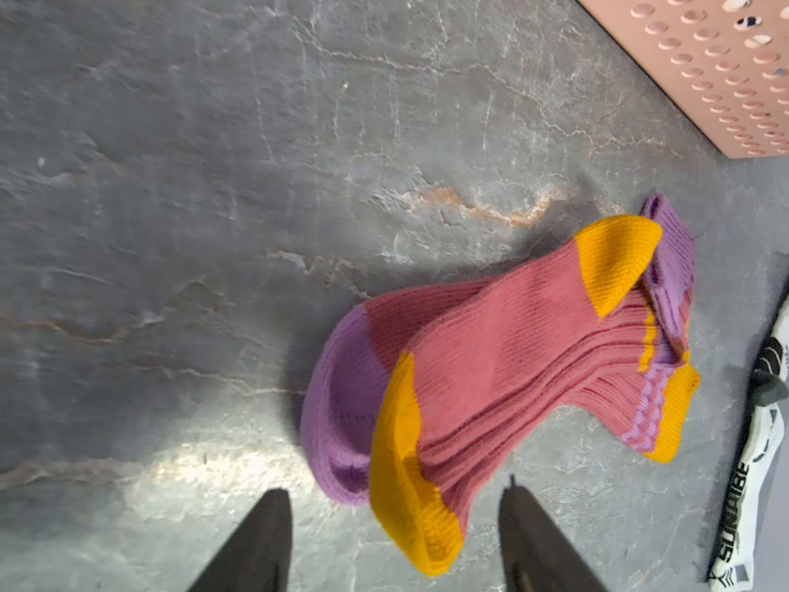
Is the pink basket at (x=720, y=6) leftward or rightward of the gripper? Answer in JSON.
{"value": "right"}

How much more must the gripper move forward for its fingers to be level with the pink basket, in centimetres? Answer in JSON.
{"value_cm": 14.1}

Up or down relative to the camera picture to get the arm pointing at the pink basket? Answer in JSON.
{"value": "up"}

